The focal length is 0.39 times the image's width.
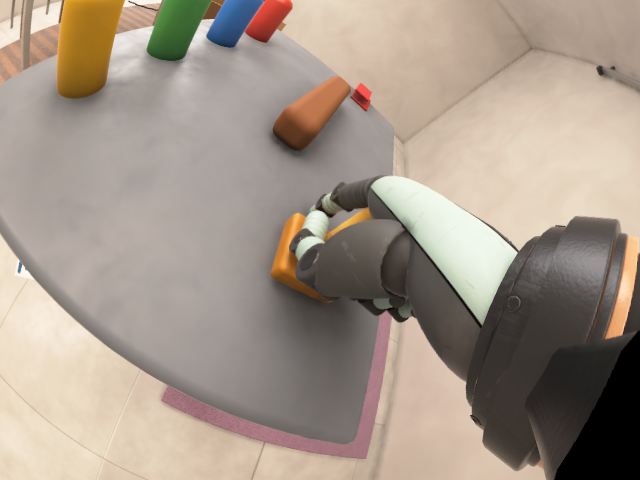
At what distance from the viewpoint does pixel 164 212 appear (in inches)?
5.06

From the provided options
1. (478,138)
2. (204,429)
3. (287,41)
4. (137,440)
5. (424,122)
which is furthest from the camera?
(424,122)

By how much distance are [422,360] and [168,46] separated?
1.459 metres

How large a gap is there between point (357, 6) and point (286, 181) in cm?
334.7

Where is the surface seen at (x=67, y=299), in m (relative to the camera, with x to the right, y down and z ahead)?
(-0.123, 0.029, 0.074)

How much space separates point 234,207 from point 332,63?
3403 mm

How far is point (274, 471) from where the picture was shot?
0.628 m

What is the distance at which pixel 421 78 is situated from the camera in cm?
251.5

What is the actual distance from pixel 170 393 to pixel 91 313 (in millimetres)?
756

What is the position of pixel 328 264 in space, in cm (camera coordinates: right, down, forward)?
(0.3, 0.9, 9.4)

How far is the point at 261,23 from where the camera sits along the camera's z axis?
29.1 cm

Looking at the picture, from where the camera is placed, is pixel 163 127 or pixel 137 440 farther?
pixel 137 440

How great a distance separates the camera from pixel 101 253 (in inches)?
3.73

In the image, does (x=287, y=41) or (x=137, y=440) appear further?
(x=137, y=440)

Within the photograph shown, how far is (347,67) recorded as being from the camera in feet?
8.782

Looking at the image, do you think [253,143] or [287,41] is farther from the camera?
[287,41]

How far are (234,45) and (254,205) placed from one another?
272 millimetres

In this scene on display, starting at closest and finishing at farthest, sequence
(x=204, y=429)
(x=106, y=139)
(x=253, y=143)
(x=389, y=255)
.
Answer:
(x=389, y=255), (x=106, y=139), (x=253, y=143), (x=204, y=429)

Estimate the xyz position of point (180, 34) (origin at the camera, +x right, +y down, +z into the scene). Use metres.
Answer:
(-0.136, -0.200, 0.156)

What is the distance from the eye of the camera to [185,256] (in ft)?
0.418

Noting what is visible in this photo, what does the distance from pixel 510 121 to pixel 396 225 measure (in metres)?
2.420

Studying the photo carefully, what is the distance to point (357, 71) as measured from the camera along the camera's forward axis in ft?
8.811

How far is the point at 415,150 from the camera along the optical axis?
2.798m
